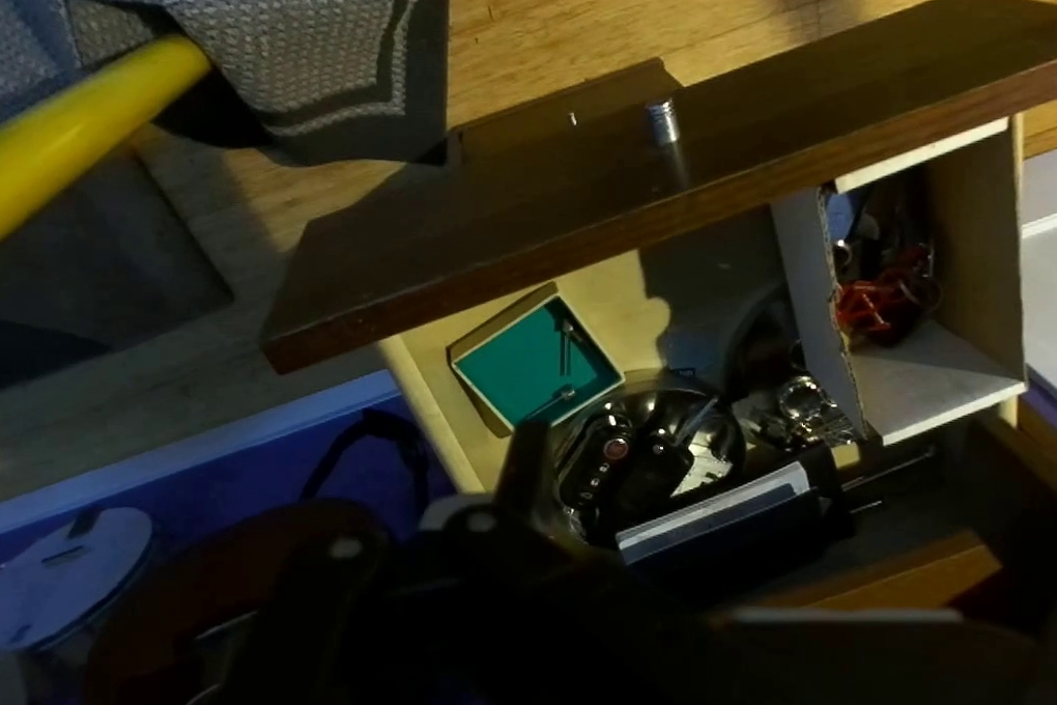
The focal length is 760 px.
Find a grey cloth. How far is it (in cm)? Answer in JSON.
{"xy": [323, 50], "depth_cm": 113.5}
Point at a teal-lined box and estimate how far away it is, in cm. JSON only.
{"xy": [512, 366], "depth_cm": 43.3}
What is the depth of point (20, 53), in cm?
105.5
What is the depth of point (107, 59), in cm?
101.9
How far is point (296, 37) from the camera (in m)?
1.09
